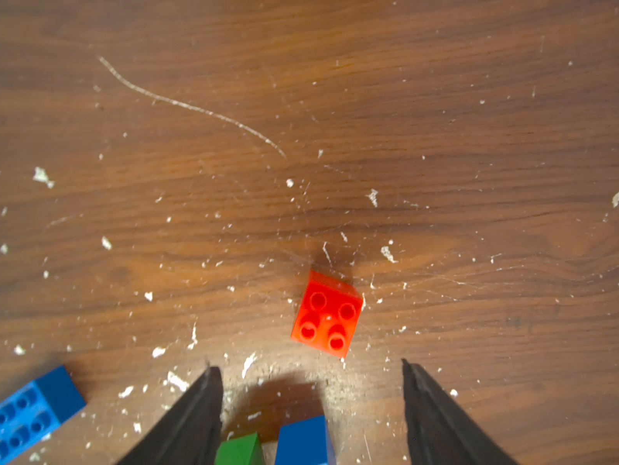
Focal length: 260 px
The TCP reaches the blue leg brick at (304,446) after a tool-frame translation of 0.001 m left, 0.090 m down and 0.025 m forward.
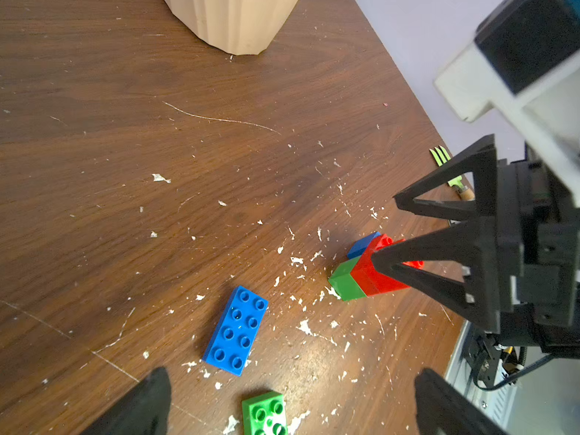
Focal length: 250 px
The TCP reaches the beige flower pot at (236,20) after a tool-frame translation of 0.062 m left, 0.158 m up and 0.295 m forward.
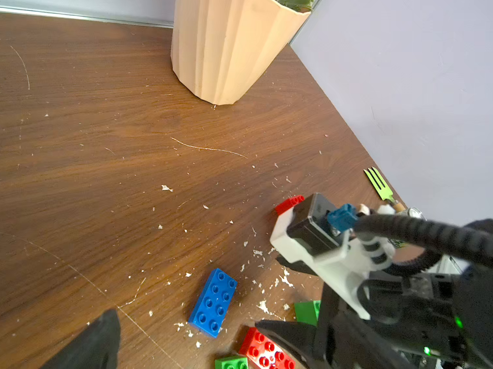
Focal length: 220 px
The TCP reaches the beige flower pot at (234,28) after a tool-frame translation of 0.013 m right, 0.133 m up and 0.285 m forward.
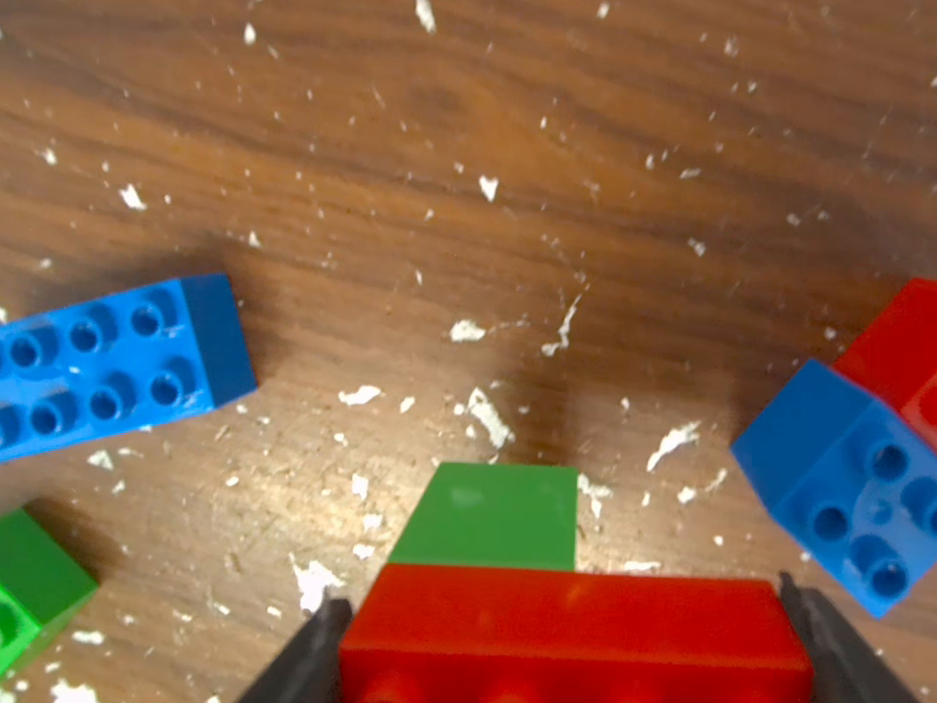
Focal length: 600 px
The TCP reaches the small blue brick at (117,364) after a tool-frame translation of 0.109 m left, 0.007 m up and 0.061 m forward.
